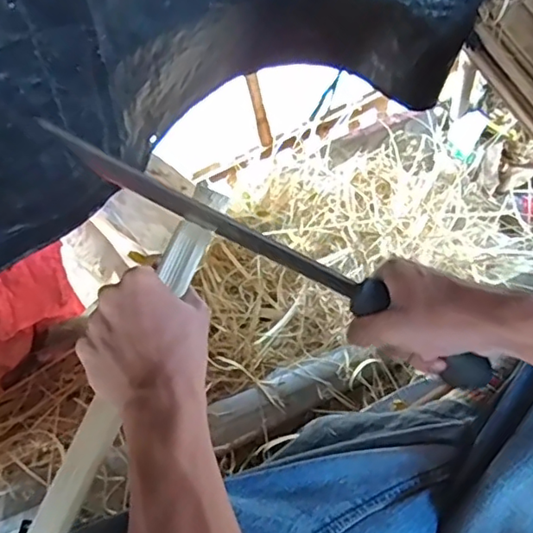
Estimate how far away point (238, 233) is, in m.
0.44
